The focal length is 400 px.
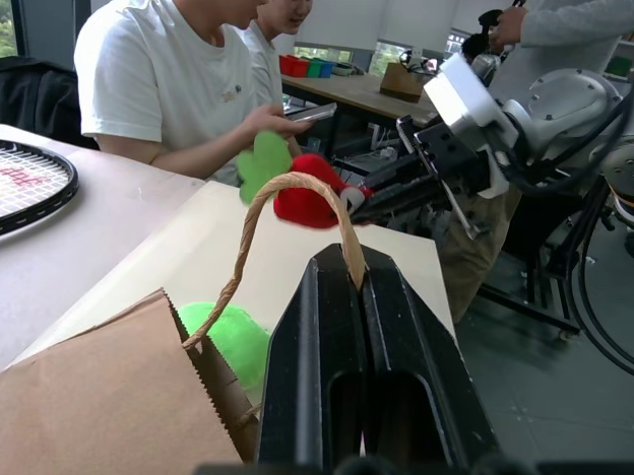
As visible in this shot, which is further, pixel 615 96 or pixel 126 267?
pixel 126 267

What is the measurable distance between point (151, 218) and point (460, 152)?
1.320 ft

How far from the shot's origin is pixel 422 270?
0.543m

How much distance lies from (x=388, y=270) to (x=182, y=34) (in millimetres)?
824

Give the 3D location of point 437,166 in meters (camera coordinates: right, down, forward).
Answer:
(0.078, -0.046, 0.261)

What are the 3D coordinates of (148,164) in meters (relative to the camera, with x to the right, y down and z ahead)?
(-0.288, -0.125, 0.684)

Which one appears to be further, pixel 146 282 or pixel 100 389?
pixel 146 282

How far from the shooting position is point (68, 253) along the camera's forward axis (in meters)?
0.423

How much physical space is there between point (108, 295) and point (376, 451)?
38.1 cm

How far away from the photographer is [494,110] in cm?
24.5

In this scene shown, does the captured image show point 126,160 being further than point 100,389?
Yes

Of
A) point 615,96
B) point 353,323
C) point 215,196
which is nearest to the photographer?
point 353,323

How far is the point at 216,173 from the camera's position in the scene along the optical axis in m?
0.826

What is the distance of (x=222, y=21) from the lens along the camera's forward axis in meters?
0.785

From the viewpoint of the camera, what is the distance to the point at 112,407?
12.6cm

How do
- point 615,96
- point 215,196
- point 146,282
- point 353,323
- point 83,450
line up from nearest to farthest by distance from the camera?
point 353,323
point 83,450
point 615,96
point 146,282
point 215,196

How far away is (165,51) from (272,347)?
0.802 metres

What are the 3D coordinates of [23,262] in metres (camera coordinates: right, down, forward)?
(-0.292, 0.025, 0.393)

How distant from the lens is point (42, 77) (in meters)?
0.845

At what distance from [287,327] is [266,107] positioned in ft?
2.572

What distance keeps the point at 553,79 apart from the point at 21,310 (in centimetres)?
45.8

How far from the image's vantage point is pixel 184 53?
0.758 meters

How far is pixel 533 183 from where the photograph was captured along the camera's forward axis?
272 millimetres
